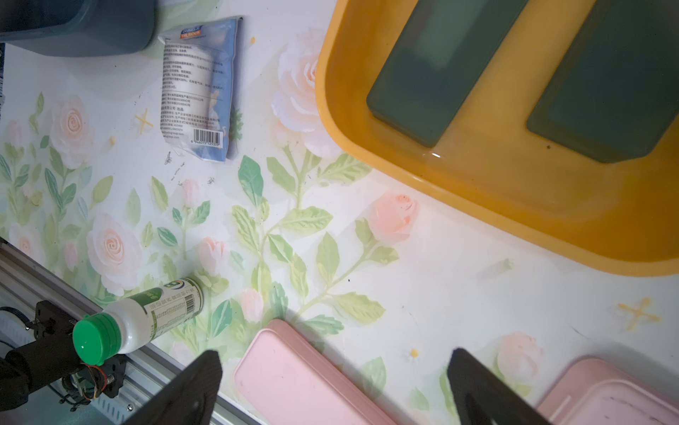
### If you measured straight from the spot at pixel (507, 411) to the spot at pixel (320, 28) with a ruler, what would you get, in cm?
About 28.6 cm.

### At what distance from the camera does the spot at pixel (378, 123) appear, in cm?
About 22.0 cm.

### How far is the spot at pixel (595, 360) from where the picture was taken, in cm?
About 18.9 cm.

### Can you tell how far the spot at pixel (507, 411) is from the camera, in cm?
About 6.3 cm.

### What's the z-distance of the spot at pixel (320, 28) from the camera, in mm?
About 232 mm.

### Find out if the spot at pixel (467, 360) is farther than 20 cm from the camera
Nope.

